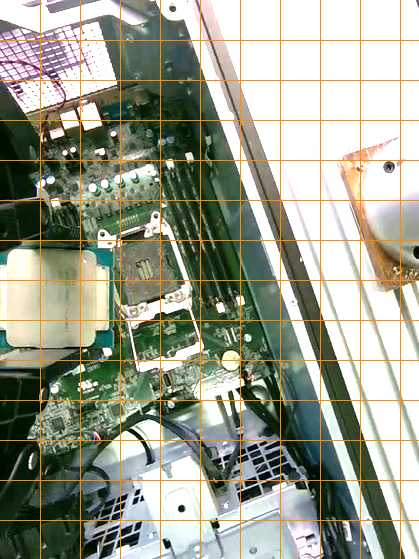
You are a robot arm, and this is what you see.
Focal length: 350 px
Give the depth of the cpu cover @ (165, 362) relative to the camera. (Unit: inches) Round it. roughly 12 inches
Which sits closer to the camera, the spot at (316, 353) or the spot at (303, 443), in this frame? the spot at (316, 353)
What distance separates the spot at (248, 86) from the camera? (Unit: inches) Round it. roughly 15 inches
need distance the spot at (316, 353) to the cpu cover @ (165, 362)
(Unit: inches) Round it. roughly 6 inches
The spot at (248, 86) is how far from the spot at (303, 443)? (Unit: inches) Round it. roughly 15 inches
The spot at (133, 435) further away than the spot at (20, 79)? yes
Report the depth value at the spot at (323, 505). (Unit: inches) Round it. roughly 11 inches
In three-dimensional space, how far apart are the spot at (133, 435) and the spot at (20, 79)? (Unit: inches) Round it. roughly 13 inches
